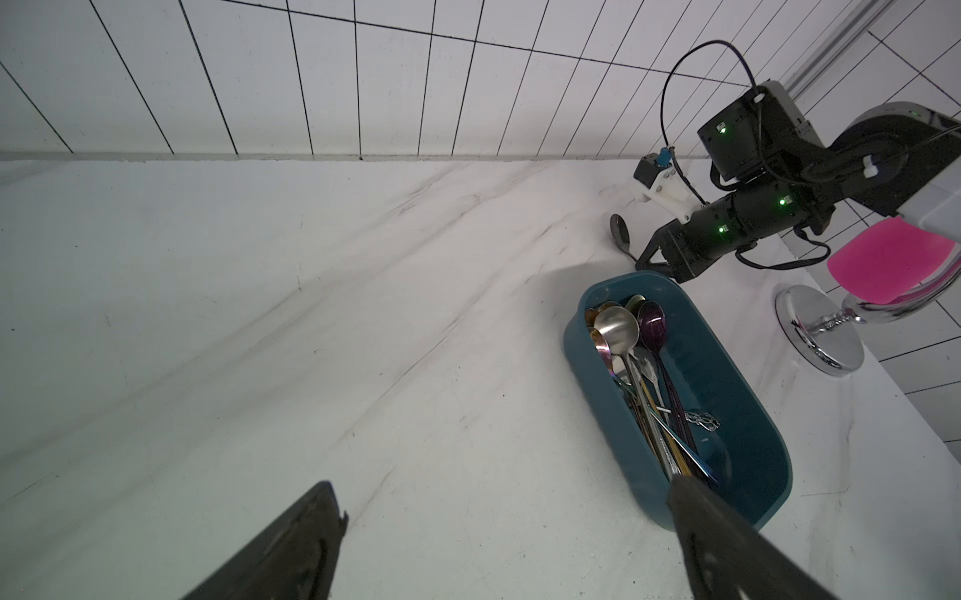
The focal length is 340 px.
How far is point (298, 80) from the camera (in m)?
0.342
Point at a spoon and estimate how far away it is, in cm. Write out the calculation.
Position in the image: (618, 228)
Endpoints: (614, 214), (626, 254)
Apparent size = √((626 − 614)² + (254 − 214)²) = 42 px
Actual size ≈ 5.8 cm
Distance from the camera = focal length × actual size / apparent size = 340 × 5.8 / 42 = 47.0 cm
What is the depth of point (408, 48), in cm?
35.6
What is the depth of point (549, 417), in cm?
34.4
